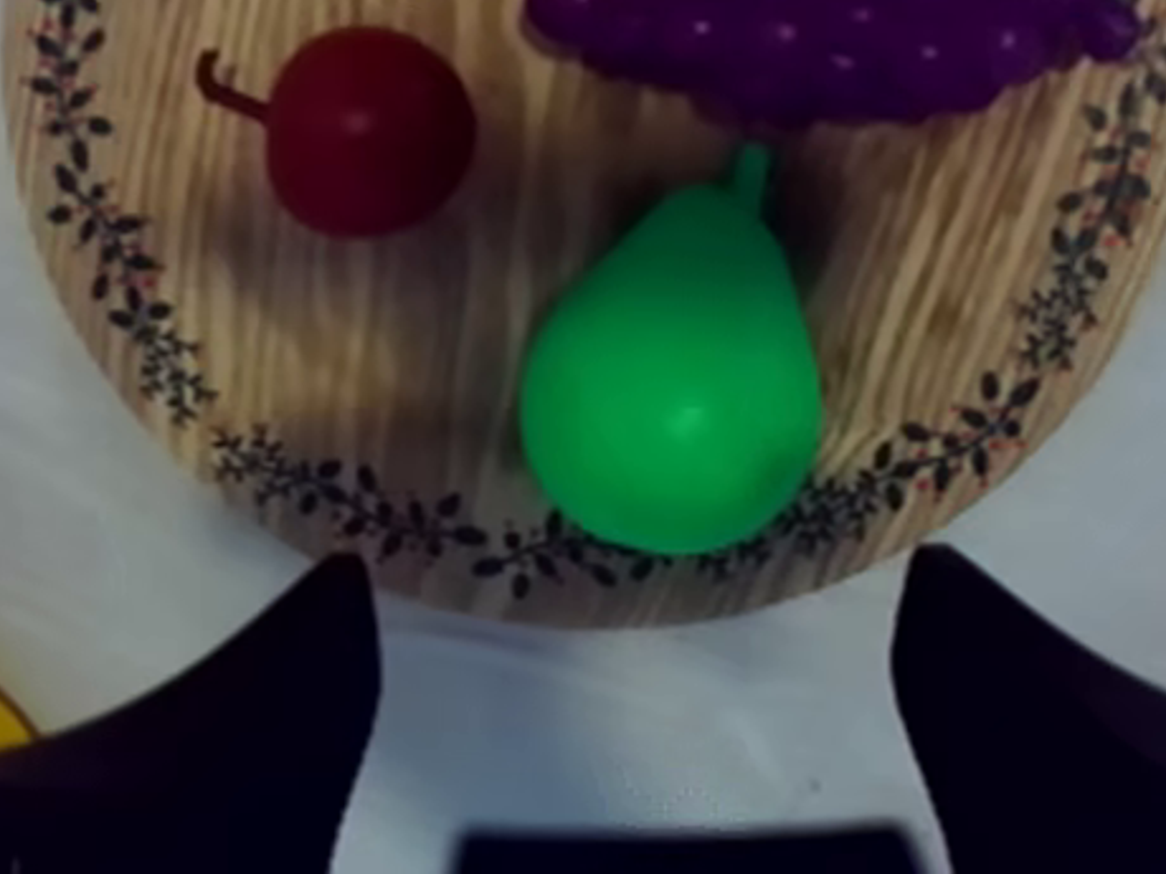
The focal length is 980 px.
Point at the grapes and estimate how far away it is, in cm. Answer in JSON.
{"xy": [837, 13], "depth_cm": 19.1}
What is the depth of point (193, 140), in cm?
23.8
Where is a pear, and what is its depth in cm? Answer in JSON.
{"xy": [678, 386], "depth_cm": 20.6}
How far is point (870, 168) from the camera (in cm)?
25.0
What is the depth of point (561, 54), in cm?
24.1
